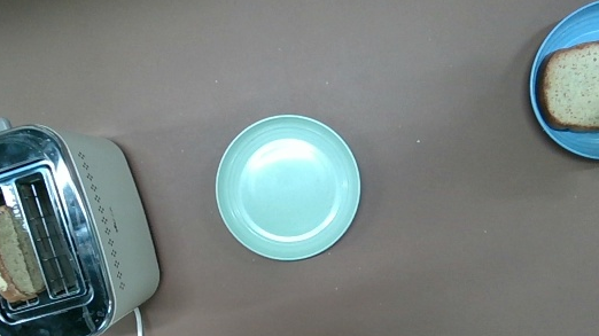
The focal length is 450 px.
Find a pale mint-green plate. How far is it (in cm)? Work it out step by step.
Location: (288, 180)
Endpoints: (288, 115), (288, 259)
Size in pixels = 259 - 115 = 144 px
True size ≈ 19.9 cm
Distance = focal length · true size / size in pixels = 450 · 19.9 / 144 = 62.2 cm
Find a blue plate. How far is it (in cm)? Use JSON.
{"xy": [591, 23], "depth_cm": 56.3}
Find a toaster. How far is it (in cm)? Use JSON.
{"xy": [65, 184], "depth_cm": 48.0}
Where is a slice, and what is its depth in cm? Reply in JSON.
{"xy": [5, 247], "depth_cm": 46.4}
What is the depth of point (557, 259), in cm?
60.2
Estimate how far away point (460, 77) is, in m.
0.593
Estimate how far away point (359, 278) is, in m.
0.635
